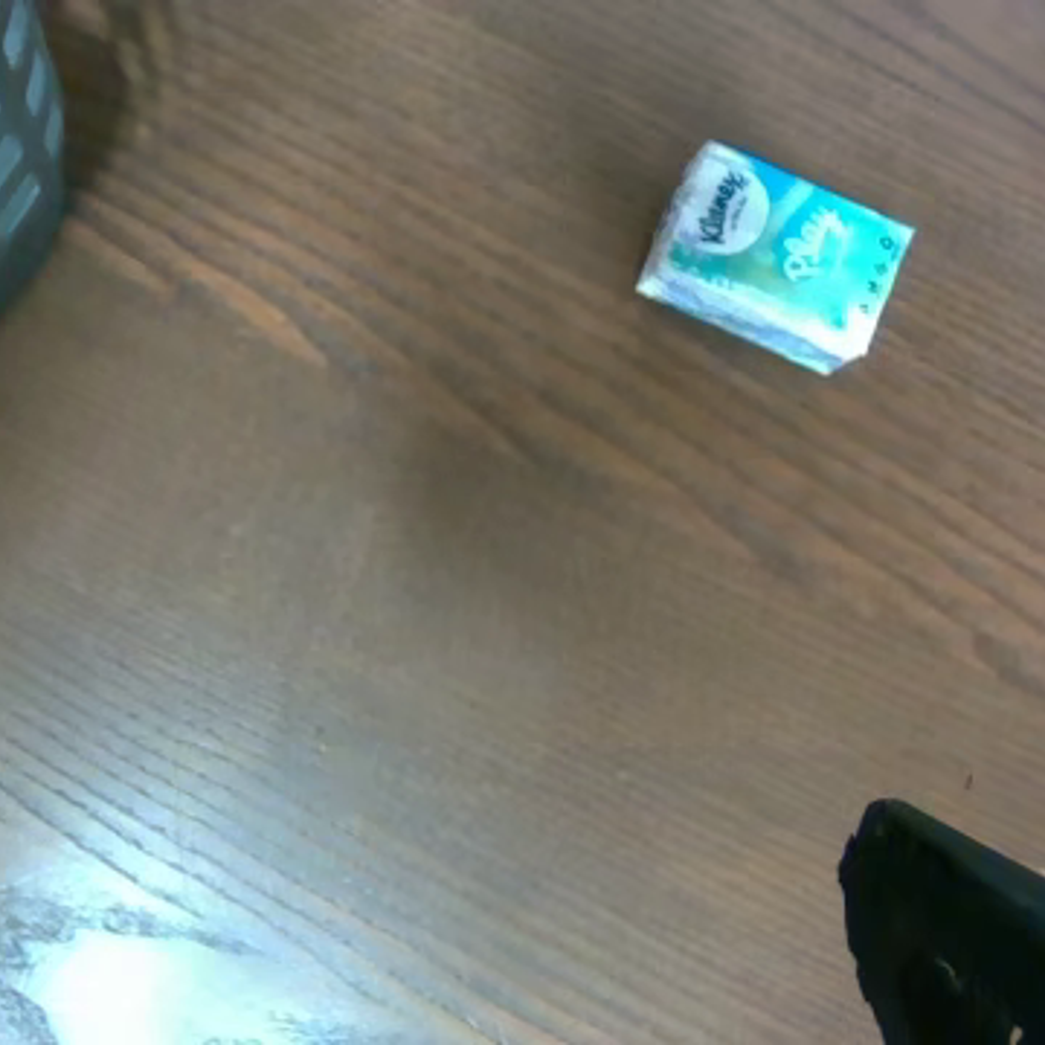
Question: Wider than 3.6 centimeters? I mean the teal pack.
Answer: yes

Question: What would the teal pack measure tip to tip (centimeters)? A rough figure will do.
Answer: approximately 8 centimeters

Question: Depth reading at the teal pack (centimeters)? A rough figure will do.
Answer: approximately 31 centimeters

